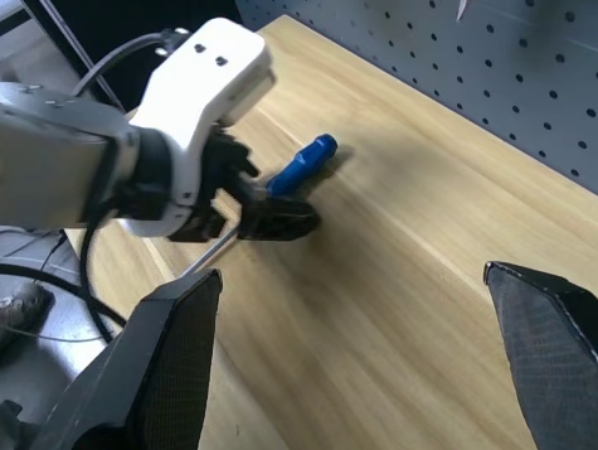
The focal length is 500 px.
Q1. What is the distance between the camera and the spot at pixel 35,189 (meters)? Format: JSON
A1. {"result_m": 0.213}

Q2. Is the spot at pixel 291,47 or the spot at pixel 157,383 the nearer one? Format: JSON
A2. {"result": "spot at pixel 157,383"}

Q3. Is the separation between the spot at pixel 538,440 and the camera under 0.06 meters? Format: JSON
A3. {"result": false}

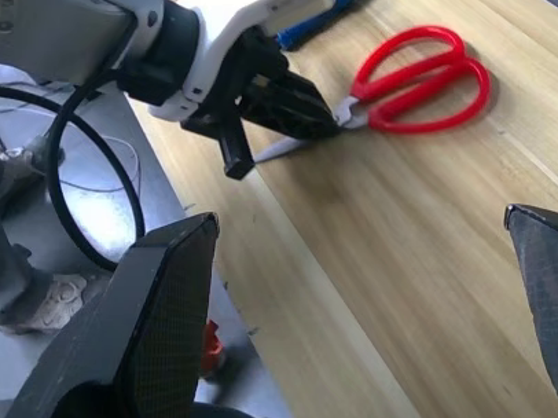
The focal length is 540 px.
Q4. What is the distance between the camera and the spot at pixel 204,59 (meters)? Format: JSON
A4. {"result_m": 0.259}

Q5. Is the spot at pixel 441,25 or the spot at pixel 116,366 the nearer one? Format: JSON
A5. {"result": "spot at pixel 116,366"}

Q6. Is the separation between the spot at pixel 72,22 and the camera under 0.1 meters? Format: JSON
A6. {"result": false}

